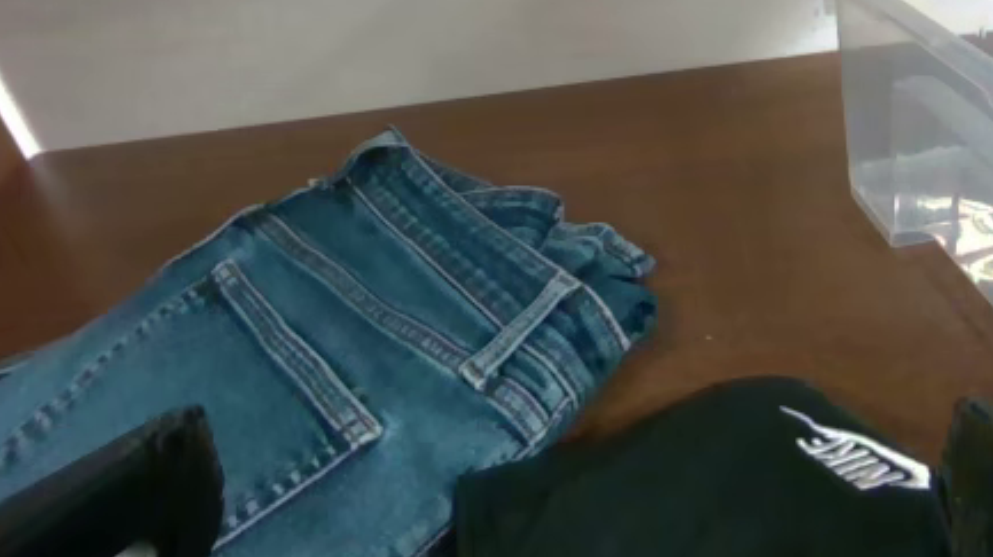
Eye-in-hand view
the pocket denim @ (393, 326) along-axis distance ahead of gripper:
198 mm.
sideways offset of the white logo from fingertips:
85 mm right.
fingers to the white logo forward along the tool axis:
89 mm.
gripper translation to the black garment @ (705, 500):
37 mm right; 119 mm down; 92 mm forward.
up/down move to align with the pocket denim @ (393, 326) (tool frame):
133 mm down.
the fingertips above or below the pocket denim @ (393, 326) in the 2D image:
Below.
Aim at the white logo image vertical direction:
Down.
